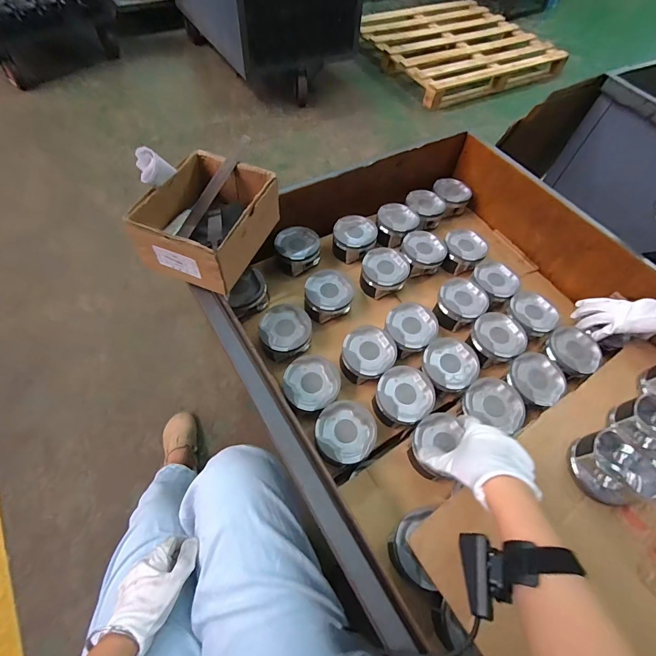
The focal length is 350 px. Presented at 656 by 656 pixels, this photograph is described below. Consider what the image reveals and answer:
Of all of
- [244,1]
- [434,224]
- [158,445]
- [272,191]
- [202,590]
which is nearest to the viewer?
[202,590]

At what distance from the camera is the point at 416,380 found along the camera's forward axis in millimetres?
584

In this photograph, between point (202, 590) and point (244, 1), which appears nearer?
point (202, 590)

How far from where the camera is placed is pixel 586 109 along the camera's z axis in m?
1.14

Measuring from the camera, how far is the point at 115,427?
1.02 meters

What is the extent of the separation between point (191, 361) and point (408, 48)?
2.45 meters

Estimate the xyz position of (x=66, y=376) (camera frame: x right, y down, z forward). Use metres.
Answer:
(-0.764, 0.143, 1.035)

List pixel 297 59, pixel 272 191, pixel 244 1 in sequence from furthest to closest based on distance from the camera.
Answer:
pixel 297 59 > pixel 244 1 > pixel 272 191

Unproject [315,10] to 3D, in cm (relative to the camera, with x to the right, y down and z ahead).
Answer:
(-6.3, -157.6, 176.0)

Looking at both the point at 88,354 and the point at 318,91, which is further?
the point at 318,91

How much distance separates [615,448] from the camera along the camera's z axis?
502 mm

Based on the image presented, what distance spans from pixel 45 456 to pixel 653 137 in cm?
195.3

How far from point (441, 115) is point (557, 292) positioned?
73.34 inches

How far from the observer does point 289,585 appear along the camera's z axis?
0.44m

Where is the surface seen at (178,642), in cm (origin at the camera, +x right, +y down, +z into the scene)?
(-18.4, 38.8, 43.7)

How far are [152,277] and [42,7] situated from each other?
167.2 centimetres

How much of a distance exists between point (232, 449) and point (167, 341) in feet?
2.32

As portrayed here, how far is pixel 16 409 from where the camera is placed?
3.184 ft

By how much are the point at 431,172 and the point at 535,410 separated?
59.4 centimetres

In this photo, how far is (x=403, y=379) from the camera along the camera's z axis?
58.5 cm

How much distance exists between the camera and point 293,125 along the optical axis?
1.95 m

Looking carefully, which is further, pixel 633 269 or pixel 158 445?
pixel 158 445

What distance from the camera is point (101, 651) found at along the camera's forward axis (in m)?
0.39
